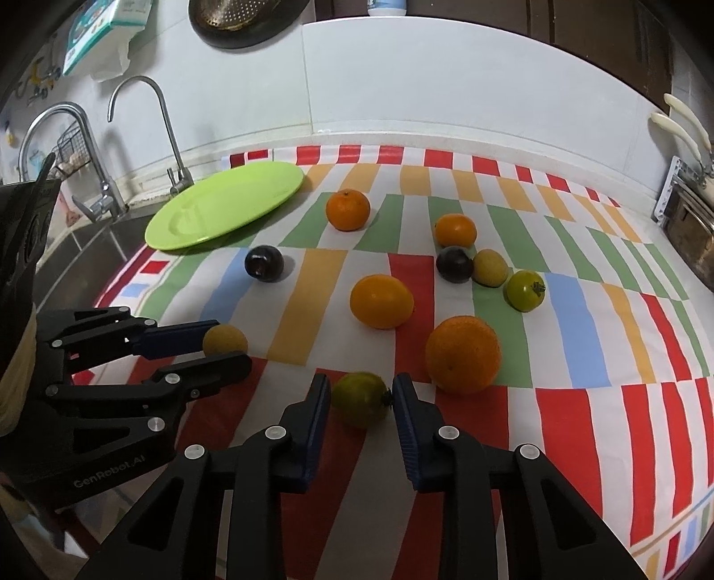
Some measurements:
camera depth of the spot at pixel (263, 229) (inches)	10.2
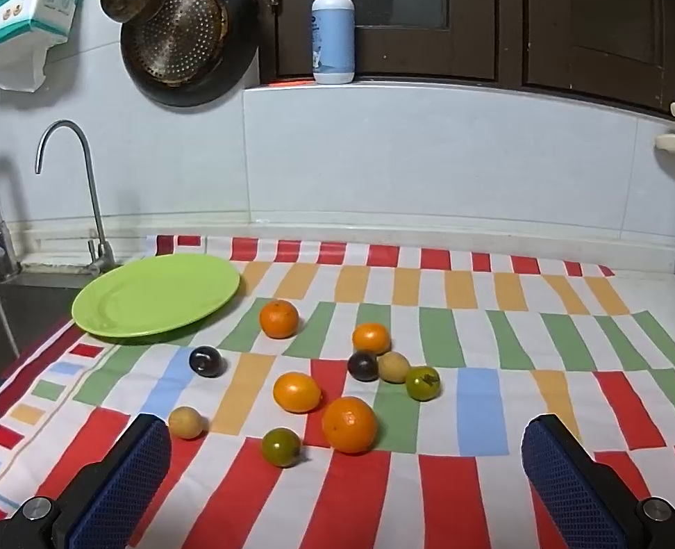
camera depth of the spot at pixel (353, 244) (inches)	24.5
